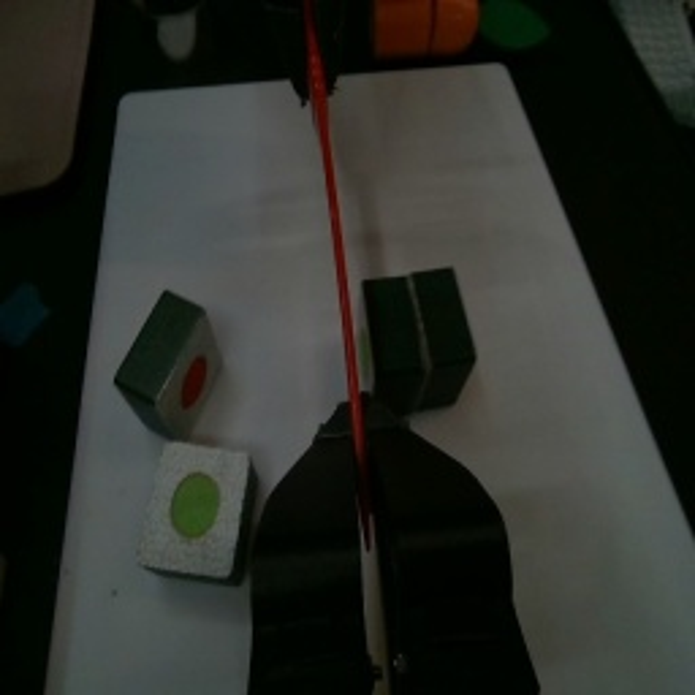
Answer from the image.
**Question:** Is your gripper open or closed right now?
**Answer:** Closed

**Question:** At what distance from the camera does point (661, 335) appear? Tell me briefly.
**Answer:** Somewhere near 237 millimetres.

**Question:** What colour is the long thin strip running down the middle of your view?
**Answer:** Red

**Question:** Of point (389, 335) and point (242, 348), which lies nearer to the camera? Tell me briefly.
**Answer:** Looks like point (389, 335).

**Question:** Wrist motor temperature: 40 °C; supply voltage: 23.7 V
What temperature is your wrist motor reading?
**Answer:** My wrist motor is reading 40 °C.

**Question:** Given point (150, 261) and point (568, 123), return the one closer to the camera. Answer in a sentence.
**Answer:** That would be point (150, 261).

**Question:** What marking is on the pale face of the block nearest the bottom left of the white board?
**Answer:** A green circle

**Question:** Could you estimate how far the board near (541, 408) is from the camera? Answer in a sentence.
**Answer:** It's roughly 216 millimetres from the lens.

